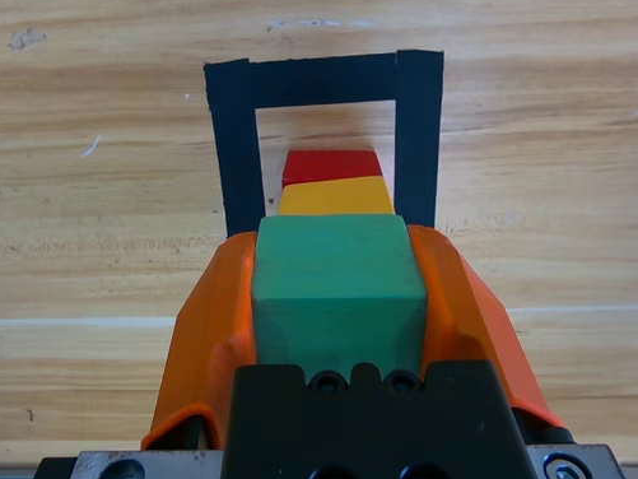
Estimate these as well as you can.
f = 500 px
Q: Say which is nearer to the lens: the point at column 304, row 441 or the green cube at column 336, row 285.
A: the point at column 304, row 441
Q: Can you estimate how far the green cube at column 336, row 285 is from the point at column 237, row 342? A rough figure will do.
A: 0.03 m
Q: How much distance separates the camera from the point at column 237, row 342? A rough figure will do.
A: 0.10 m
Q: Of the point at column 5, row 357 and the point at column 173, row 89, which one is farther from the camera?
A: the point at column 5, row 357
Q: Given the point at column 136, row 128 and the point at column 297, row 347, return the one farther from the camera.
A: the point at column 136, row 128
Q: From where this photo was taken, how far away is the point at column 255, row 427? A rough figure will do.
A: 0.07 m
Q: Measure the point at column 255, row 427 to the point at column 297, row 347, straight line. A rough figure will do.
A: 0.05 m
